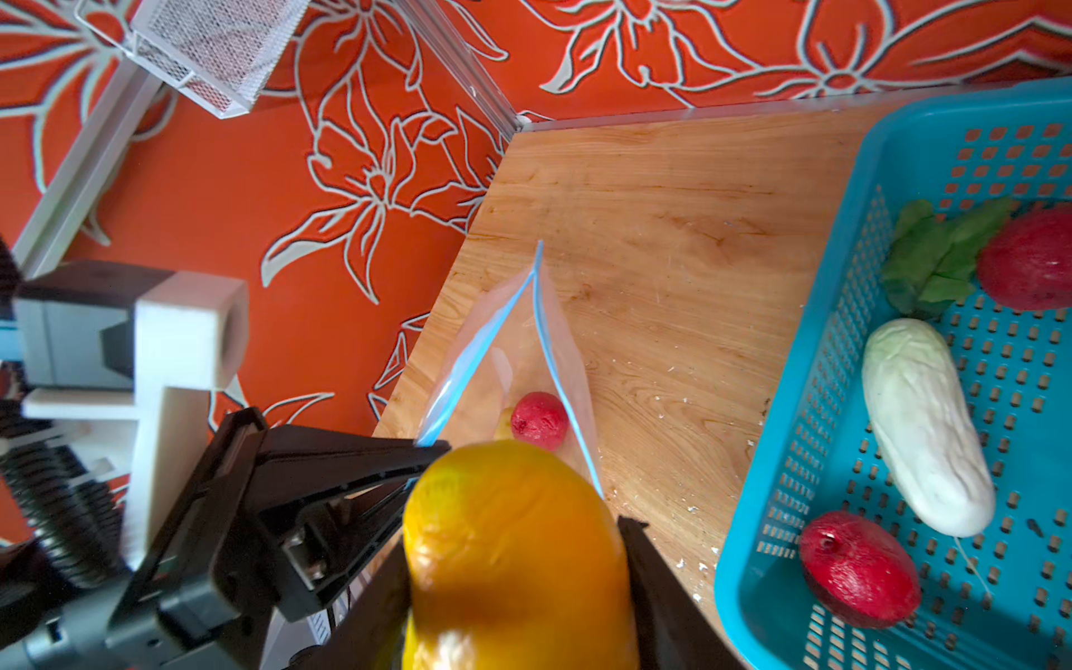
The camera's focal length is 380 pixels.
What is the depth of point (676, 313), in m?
0.412
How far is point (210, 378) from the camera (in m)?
0.123
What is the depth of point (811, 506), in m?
0.286
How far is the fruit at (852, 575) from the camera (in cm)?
22.7
